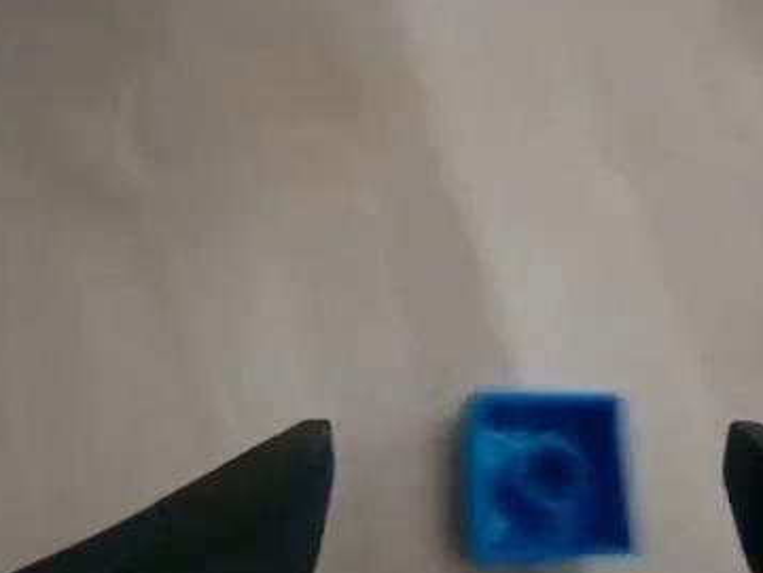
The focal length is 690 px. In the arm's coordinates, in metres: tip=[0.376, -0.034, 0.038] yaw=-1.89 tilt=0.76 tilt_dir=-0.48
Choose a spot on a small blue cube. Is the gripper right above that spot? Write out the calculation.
Small blue cube: pixel (547, 476)
Where the gripper would land: (499, 473)
Error right in the picture ≈ 0.010 m
Error up in the picture ≈ 0.000 m
Picture right, in the arm's axes = (cos(yaw), sin(yaw)) = (cos(-1.89), sin(-1.89)) = (-0.314, -0.949)
Picture up, in the arm's axes = (-sin(yaw), cos(yaw)) = (0.949, -0.314)
Move = error right * picture right + error up * picture up = 0.010 * (-0.314, -0.949) + 0.000 * (0.949, -0.314) = (-0.003, -0.009) m
New position = tip + move = (0.376, -0.034) + (-0.003, -0.009) = (0.373, -0.043) m
Distance to move = sqrt((-0.003)^2 + (-0.009)^2) = 0.009 m
Lined up (within 0.02 m)? 0.009 < 0.02, so yes
